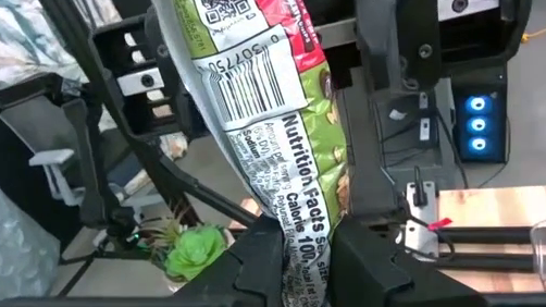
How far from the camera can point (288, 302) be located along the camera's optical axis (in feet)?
0.311

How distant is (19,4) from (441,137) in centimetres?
263.8

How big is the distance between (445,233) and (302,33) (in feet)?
1.965

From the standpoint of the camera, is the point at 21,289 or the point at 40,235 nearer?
the point at 21,289

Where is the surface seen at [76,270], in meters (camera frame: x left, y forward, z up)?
(1.297, 2.311, -0.773)

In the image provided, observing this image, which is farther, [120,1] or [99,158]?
[120,1]

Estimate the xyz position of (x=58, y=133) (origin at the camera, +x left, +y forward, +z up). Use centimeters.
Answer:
(135.1, 222.2, 12.6)

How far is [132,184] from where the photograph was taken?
261.0 cm

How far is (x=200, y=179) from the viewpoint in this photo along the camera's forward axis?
279.2 centimetres

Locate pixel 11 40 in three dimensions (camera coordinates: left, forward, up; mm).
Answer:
(1672, 2264, 719)

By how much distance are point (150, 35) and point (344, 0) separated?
0.275 feet

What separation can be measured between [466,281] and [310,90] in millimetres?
566

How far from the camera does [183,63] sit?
3.04 inches

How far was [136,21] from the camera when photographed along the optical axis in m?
0.161

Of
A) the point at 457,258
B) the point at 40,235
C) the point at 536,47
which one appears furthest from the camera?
the point at 536,47

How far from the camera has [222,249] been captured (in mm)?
551

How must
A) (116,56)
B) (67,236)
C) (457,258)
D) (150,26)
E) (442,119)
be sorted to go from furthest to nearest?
(67,236)
(442,119)
(457,258)
(116,56)
(150,26)

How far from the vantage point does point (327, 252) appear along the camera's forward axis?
0.088 meters

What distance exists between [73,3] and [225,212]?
39.1 cm

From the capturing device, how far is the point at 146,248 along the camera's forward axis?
828mm

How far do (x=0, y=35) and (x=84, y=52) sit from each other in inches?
91.13

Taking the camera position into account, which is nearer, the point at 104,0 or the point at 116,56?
the point at 116,56

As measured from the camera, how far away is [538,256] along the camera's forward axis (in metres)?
0.504
